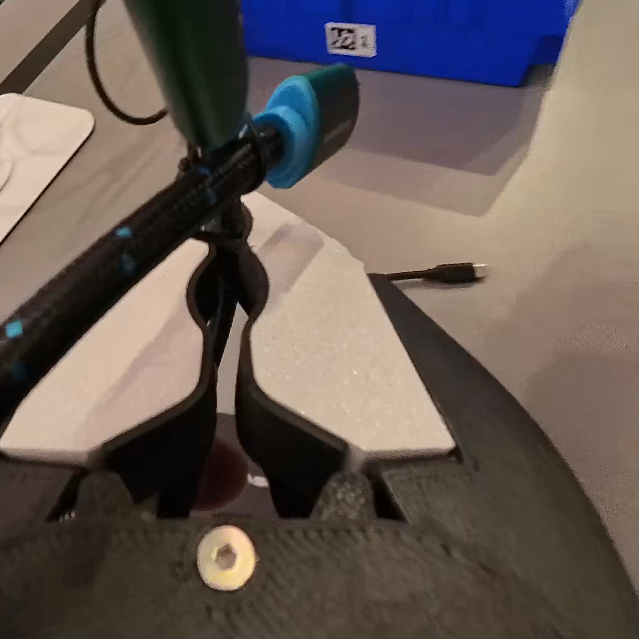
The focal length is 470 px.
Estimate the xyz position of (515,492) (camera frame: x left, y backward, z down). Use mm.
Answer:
(-23, -69, 20)

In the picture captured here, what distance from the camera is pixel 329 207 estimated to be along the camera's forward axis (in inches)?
13.31

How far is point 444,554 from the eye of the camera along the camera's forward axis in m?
0.058

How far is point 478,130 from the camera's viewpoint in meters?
0.354

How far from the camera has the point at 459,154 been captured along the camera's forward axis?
34.7 cm

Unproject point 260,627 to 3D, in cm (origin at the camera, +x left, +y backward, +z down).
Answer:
(0.7, -5.0, 2.8)

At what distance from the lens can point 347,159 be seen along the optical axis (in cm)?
35.4

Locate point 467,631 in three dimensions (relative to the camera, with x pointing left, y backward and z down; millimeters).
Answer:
(-13, -54, 28)

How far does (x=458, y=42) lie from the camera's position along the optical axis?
13.25 inches

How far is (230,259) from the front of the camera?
0.339ft

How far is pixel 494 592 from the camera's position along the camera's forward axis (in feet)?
0.186

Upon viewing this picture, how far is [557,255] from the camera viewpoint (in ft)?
1.024
